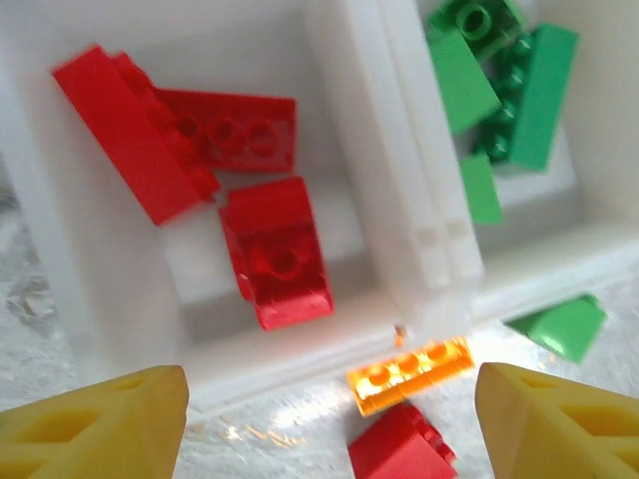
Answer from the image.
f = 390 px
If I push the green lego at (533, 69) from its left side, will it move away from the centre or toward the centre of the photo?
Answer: away from the centre
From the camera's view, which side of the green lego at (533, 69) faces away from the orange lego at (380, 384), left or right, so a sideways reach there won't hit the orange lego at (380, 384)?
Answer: right
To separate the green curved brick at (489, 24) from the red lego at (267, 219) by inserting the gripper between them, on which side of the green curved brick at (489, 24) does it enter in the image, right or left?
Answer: left
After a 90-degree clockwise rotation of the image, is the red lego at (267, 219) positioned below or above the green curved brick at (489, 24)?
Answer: above
